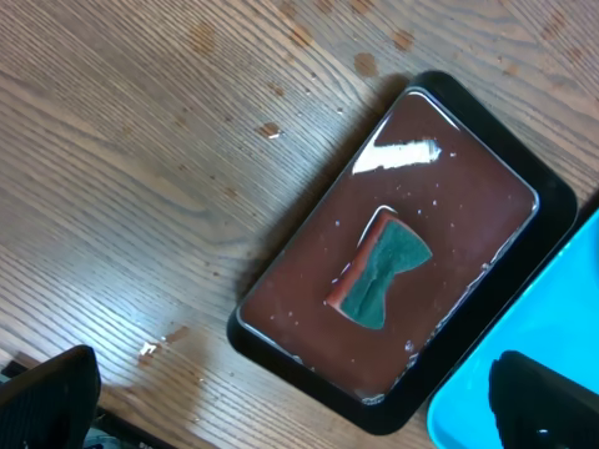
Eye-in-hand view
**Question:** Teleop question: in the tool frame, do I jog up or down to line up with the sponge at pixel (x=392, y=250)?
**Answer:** down

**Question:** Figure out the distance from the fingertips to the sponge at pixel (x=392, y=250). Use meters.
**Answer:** roughly 0.280 meters

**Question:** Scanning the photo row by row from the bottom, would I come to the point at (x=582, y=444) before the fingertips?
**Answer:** yes

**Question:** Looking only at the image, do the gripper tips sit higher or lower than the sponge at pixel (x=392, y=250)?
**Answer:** lower

